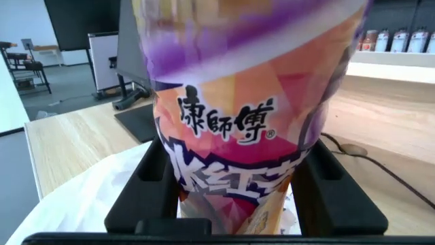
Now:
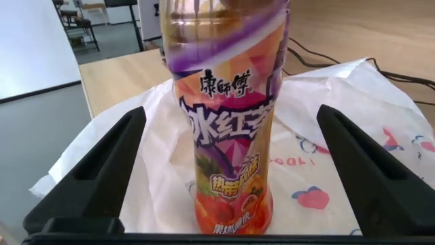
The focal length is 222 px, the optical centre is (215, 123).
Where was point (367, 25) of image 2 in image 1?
hidden
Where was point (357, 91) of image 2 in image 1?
hidden
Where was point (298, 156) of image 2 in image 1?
hidden
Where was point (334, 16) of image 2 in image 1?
hidden
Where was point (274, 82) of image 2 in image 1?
moved
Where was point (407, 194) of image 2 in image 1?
on the gripper
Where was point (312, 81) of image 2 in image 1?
hidden
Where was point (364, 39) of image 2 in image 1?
hidden
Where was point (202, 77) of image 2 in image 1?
moved
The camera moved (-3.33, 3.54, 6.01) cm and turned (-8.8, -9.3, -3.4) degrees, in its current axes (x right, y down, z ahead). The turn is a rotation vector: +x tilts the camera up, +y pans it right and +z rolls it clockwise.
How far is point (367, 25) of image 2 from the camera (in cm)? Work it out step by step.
Same point in image 1: hidden, so can't triangulate
Estimated depth ≈ 39.4 cm
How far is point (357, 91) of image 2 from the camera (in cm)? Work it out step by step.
Same point in image 1: hidden, so can't triangulate
Estimated depth ≈ 22.3 cm
